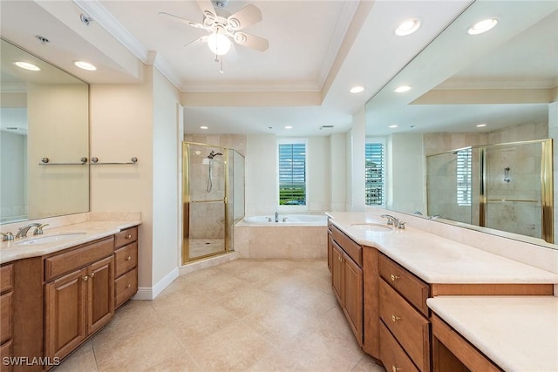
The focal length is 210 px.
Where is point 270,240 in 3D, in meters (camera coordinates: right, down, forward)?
(-0.14, 0.92, 3.53)

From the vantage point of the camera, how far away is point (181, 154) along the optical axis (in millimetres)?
2961

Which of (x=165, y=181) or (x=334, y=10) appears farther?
(x=165, y=181)

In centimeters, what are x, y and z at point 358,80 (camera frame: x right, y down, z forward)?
(83, -110, 217)

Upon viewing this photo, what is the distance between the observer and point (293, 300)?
2.24m

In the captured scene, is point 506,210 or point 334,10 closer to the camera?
point 506,210

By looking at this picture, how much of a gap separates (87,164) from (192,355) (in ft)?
7.21

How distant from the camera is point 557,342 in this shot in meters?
0.57

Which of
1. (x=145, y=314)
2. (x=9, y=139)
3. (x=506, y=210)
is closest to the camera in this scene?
(x=506, y=210)

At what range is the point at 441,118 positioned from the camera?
1566 mm

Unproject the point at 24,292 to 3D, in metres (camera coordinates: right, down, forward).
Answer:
(-1.50, 0.63, 1.22)

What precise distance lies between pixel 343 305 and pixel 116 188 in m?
2.61

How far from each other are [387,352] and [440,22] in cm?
213

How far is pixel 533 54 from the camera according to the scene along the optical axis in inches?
39.6

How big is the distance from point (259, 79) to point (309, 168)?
95.2 inches

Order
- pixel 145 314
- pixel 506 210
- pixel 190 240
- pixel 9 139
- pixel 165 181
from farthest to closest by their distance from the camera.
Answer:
pixel 190 240, pixel 165 181, pixel 145 314, pixel 9 139, pixel 506 210

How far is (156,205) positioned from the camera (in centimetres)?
236

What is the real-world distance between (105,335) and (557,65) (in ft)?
10.9

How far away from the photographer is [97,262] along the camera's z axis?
1.68m

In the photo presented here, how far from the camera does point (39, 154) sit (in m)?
1.89

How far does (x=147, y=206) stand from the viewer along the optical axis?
228 cm

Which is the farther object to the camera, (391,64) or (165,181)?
(165,181)

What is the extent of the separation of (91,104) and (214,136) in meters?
2.45
